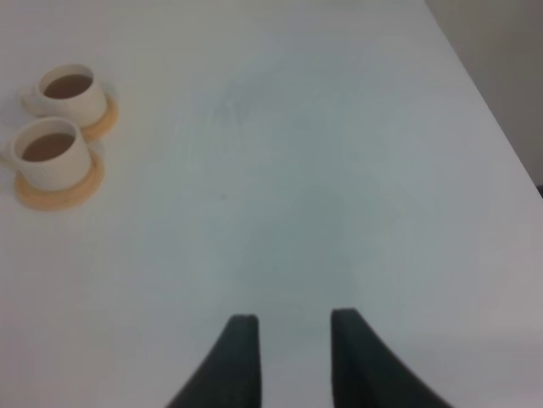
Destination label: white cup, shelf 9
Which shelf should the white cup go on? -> The white cup should go on shelf 9.
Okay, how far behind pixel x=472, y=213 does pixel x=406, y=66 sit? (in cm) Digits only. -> 12.6
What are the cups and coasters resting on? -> Table
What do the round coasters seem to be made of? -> Wood or cork
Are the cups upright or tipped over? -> Both cups are upright.
